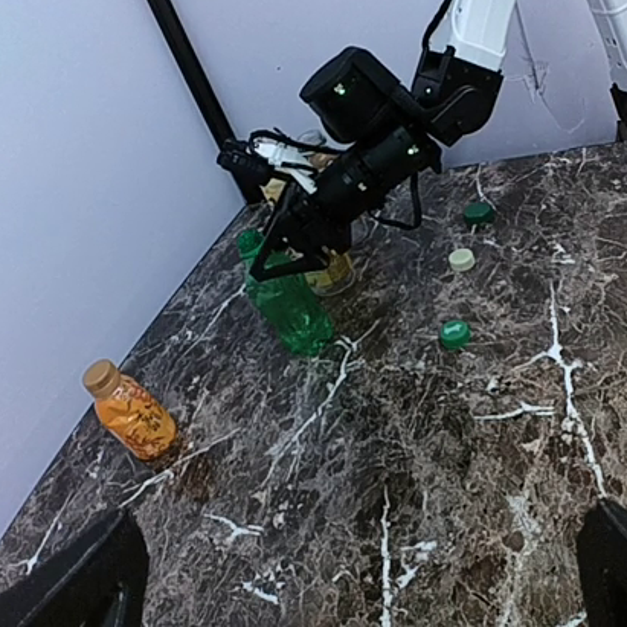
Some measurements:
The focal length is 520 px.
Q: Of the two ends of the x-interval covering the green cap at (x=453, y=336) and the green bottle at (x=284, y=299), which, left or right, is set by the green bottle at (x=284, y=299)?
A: left
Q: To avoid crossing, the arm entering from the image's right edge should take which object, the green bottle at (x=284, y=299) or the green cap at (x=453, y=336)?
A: the green cap
